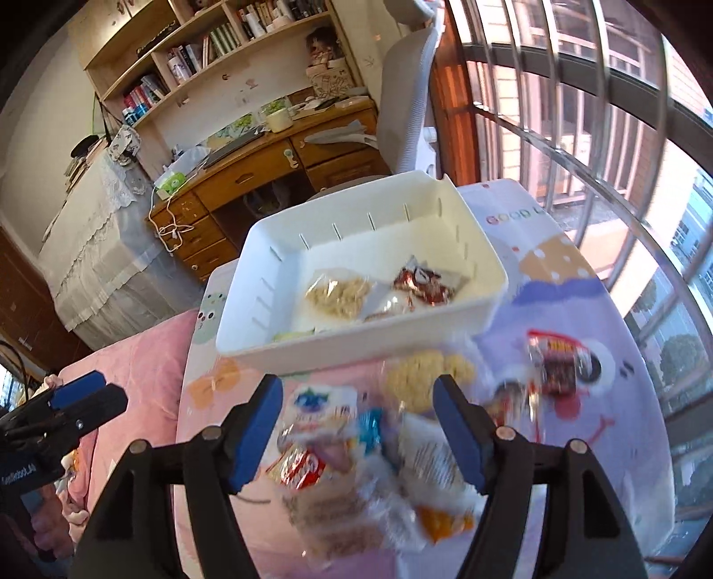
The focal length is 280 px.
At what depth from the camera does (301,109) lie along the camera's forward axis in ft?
3.48

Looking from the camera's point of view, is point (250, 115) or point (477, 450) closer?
point (477, 450)

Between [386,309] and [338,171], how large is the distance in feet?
2.92

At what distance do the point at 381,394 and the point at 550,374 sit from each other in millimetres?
180

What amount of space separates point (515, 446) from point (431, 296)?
0.890 feet

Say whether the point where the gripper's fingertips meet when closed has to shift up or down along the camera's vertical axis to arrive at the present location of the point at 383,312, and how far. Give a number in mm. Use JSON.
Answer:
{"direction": "up", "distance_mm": 29}

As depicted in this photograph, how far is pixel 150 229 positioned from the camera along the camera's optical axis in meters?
1.09

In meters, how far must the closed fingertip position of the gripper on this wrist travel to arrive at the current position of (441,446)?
0.11

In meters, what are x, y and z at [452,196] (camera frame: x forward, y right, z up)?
(0.327, 0.127, 0.146)

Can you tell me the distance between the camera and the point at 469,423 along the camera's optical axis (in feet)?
0.25

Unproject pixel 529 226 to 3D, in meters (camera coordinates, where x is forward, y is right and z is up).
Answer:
(0.351, 0.267, 0.124)

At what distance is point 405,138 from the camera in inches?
18.16

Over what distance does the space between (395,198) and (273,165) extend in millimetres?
799

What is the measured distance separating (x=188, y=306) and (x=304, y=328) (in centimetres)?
138.8

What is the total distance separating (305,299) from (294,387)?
135 mm

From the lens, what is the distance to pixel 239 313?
33.6 cm

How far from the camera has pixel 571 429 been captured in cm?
19.1

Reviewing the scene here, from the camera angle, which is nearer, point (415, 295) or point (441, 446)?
point (441, 446)

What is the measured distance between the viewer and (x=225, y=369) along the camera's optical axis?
0.38m

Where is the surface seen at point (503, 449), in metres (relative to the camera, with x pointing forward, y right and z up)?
(0.062, 0.042, -0.041)

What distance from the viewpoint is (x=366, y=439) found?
9.45 inches

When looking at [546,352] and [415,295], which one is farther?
[415,295]

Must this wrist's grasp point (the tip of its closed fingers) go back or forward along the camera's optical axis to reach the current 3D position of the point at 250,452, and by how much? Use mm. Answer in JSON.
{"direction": "back", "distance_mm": 58}

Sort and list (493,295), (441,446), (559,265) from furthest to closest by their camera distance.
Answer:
1. (559,265)
2. (493,295)
3. (441,446)

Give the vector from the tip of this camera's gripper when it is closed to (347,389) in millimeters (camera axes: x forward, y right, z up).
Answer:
(144, -11, -49)

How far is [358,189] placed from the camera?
1.257 feet

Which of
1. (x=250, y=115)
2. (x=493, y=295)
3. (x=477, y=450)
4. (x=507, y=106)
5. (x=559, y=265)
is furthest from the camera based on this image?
(x=250, y=115)
